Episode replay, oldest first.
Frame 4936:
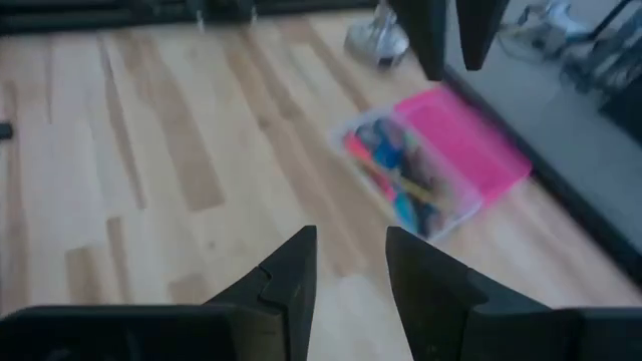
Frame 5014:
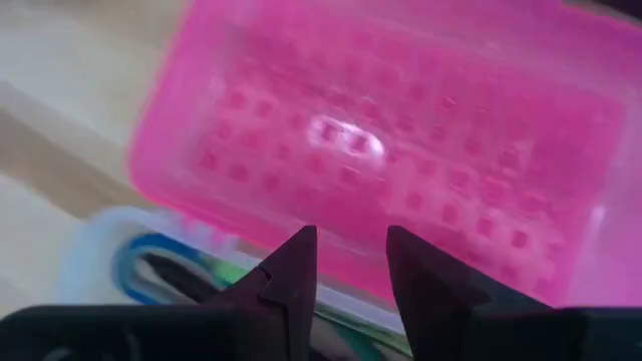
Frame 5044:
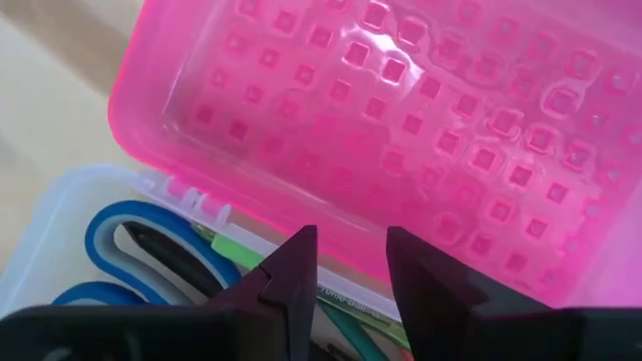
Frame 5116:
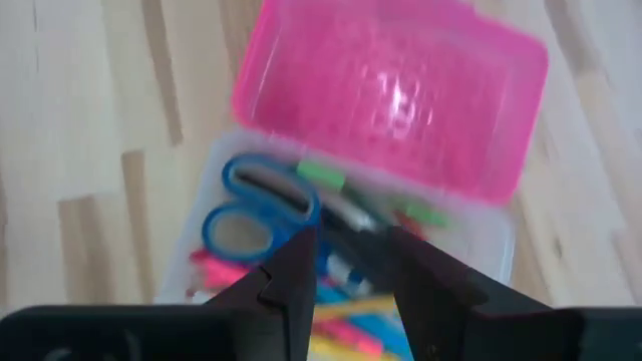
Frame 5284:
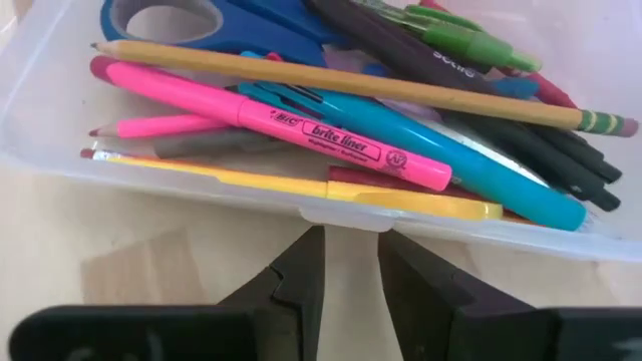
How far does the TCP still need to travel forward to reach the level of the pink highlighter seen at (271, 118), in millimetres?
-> 6 millimetres
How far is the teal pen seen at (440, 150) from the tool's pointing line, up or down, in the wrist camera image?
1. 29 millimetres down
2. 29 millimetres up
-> 2
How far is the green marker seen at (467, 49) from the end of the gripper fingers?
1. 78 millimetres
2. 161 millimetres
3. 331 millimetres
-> 1
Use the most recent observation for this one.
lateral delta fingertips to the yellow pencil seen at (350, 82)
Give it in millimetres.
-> 2 millimetres to the left
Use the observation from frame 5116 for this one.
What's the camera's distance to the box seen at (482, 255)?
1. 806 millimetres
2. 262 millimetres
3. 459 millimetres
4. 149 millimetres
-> 2
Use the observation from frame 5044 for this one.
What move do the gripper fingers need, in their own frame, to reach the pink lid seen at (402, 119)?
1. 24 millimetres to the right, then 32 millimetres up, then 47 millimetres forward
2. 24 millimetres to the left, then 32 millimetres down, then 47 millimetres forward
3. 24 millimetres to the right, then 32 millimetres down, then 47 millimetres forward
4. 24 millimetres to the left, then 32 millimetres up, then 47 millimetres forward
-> 1
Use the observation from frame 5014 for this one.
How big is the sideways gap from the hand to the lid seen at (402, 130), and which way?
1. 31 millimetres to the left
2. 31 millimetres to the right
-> 2
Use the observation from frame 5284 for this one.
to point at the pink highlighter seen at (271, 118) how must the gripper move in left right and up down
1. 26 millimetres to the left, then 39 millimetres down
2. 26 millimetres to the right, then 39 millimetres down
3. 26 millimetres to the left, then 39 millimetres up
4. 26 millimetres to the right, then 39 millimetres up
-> 3
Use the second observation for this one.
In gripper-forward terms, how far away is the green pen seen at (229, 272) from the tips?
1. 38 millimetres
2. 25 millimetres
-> 1
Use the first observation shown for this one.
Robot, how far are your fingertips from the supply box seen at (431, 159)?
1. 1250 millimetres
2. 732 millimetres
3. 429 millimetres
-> 3
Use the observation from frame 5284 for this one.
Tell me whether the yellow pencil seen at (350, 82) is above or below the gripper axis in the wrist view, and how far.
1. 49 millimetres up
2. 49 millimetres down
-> 1
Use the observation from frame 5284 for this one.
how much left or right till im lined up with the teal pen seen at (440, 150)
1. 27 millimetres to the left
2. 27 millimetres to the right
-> 2
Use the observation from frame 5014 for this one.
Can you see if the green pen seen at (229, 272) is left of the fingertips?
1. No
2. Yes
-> 2
